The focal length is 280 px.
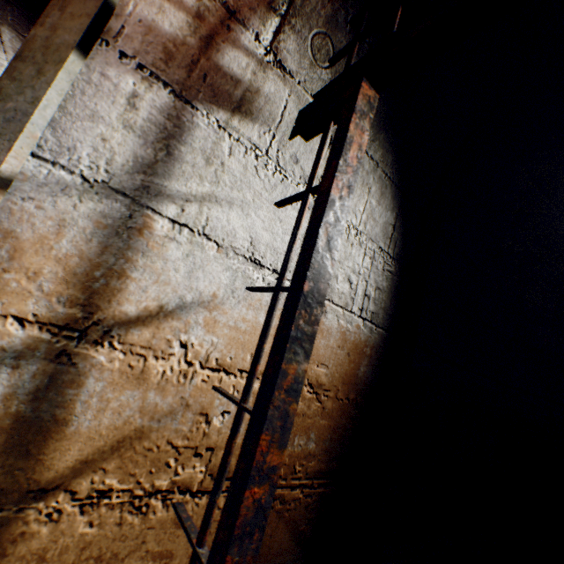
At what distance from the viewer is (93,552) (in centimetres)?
63

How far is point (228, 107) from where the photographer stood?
33.6 inches

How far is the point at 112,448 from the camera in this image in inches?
25.9

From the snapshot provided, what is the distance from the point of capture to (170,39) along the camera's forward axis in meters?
0.75

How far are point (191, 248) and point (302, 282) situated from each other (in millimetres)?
345

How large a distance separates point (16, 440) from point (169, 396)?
11.6 inches

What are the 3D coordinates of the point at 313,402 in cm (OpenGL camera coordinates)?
(12, -45, -104)

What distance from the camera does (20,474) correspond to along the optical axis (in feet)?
1.85

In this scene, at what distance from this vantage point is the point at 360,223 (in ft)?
4.04

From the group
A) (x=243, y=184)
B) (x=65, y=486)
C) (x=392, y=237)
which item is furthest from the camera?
(x=392, y=237)

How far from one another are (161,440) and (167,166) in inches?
28.0

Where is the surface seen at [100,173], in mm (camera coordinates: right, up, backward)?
(-421, 252, -652)

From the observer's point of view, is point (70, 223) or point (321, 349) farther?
point (321, 349)

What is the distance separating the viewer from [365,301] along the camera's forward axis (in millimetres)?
1242

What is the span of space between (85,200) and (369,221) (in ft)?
3.46

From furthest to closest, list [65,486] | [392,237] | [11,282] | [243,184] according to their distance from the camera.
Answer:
[392,237], [243,184], [65,486], [11,282]

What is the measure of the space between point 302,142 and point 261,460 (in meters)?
0.99

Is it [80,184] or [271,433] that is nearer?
[271,433]

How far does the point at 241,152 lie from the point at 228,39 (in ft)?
1.08

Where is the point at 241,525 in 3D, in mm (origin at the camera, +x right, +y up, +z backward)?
(-74, -447, -517)

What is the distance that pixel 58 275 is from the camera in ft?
1.98

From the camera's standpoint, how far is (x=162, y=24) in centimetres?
74
